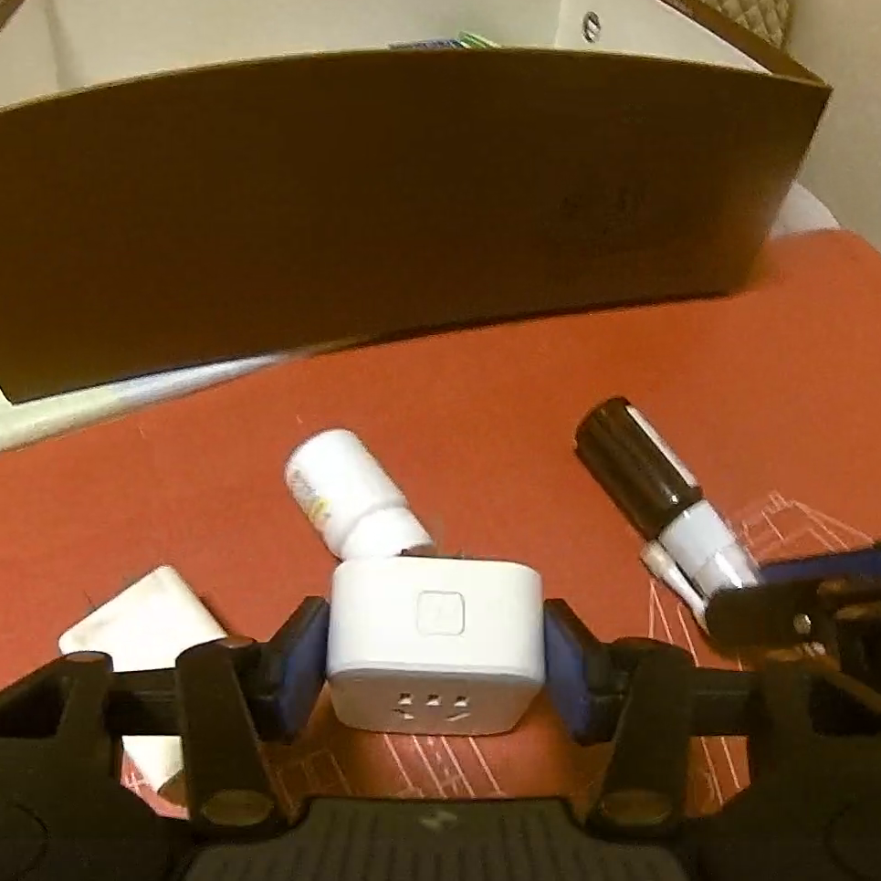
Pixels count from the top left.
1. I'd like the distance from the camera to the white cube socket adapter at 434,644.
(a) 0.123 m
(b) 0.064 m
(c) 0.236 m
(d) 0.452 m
a
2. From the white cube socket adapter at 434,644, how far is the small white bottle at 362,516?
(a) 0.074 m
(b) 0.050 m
a
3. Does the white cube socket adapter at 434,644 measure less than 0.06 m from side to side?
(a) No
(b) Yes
b
